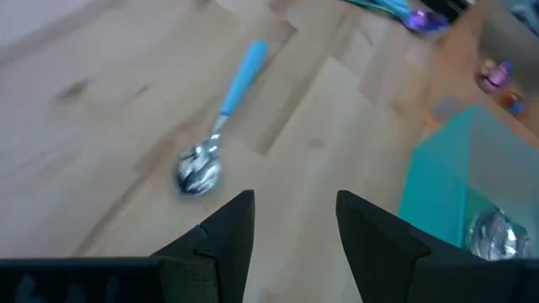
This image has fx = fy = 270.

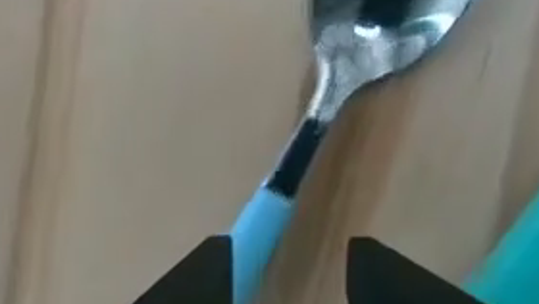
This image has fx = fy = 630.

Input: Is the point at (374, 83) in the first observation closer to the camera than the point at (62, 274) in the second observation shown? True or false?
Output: False.
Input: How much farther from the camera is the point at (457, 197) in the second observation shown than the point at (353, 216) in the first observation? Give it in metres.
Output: 0.043 metres.
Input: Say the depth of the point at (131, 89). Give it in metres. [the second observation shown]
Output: Approximately 0.128 metres.
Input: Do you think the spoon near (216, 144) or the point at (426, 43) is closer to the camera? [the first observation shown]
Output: The spoon near (216, 144).
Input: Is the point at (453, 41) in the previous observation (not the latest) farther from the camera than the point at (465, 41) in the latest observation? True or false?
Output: True.
